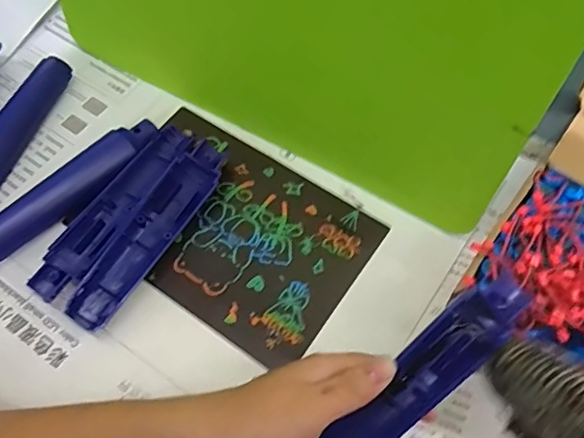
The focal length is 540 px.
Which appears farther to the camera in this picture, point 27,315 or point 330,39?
point 330,39

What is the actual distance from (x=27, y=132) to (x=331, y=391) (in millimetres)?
328

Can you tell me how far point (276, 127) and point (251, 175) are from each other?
0.612 ft

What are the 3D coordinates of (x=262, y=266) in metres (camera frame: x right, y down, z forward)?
(-0.022, 0.036, 0.409)

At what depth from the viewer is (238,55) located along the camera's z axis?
1.741 feet

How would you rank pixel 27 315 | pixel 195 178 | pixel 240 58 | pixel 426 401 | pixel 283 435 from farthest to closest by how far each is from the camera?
pixel 240 58
pixel 195 178
pixel 27 315
pixel 426 401
pixel 283 435

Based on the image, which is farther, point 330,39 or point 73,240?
point 330,39

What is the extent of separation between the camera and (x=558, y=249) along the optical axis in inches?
13.78

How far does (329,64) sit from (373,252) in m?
0.270

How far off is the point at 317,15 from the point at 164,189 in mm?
260

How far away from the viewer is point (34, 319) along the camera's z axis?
1.257ft

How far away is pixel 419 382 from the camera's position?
1.064 ft

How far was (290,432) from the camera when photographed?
28.5 centimetres

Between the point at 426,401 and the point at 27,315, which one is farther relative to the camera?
the point at 27,315

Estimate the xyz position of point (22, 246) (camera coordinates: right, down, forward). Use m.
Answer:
(-0.201, 0.020, 0.404)

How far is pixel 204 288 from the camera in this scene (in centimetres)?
40.0

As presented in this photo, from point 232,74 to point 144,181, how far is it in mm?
171

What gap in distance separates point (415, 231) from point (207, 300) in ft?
0.549

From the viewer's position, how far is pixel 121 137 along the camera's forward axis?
0.446 metres

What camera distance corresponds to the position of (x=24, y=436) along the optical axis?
0.299m

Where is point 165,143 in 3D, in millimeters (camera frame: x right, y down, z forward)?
(-104, -62, 448)

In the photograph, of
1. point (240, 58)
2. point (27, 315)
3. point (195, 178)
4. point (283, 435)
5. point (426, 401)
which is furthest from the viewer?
point (240, 58)

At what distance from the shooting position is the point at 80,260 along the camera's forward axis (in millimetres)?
394
